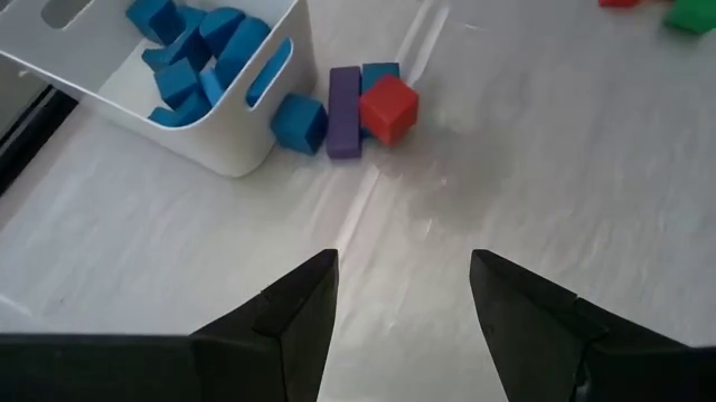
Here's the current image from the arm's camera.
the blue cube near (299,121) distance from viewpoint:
25.9 cm.
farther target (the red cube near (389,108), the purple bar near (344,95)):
The purple bar.
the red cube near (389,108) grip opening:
4.1 cm.
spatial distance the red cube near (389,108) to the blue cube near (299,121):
6.7 cm.
